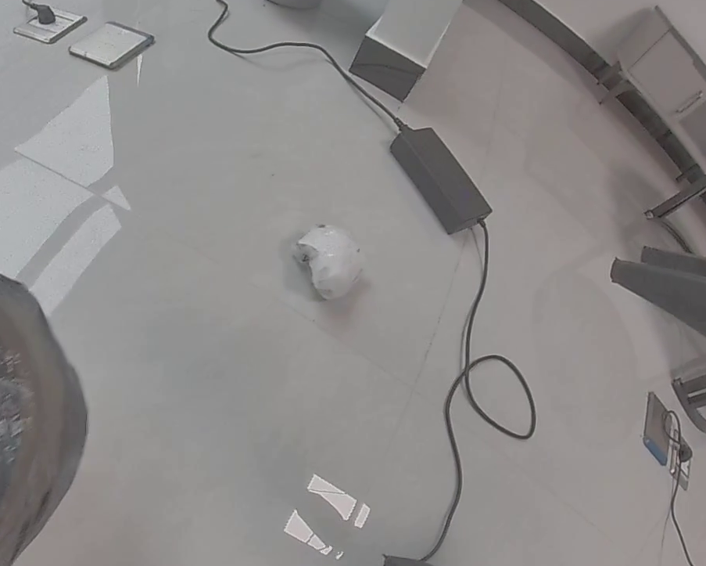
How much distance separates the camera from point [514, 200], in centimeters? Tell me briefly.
Point [514, 200] lies at roughly 93.3cm from the camera.

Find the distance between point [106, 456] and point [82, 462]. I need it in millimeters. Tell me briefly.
In the real scene, point [106, 456] and point [82, 462] are separated by 31mm, point to point.

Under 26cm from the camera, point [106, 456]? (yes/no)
no

